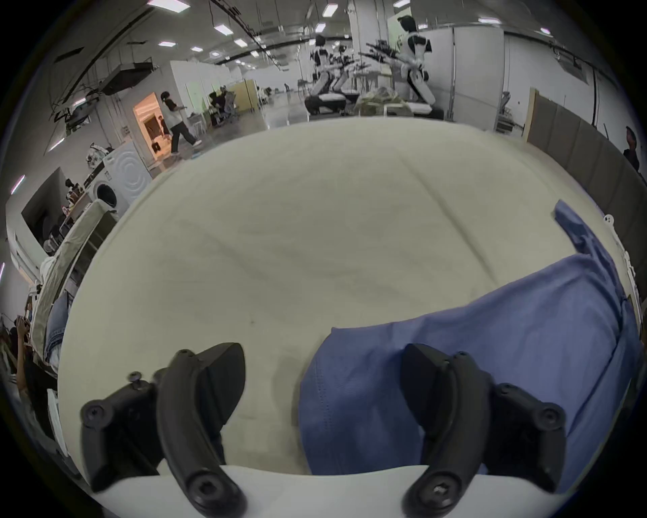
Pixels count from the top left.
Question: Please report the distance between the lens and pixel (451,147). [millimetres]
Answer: Maybe 353mm.

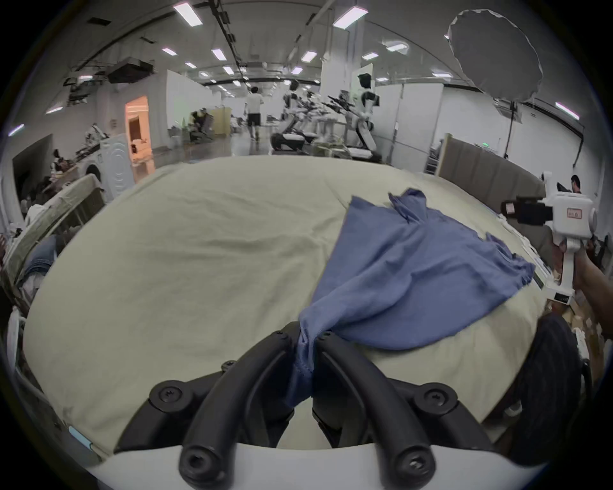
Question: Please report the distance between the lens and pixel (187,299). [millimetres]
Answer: Maybe 195mm.

